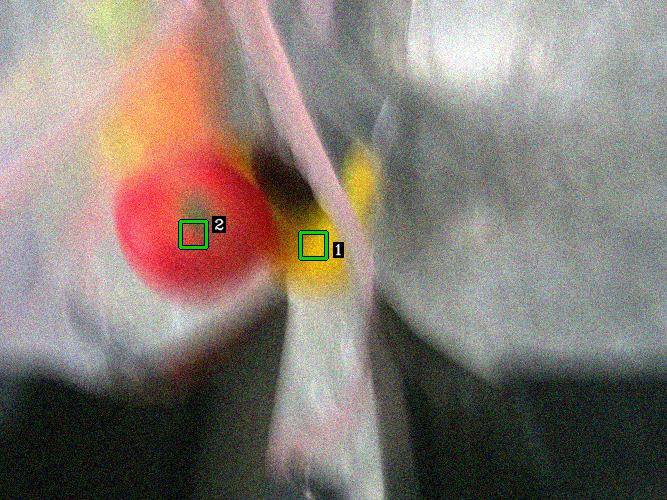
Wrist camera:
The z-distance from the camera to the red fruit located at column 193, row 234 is 0.17 m.
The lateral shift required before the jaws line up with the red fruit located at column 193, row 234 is 0.06 m to the left.
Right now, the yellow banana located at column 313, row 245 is 0.04 m from the gripper tips.
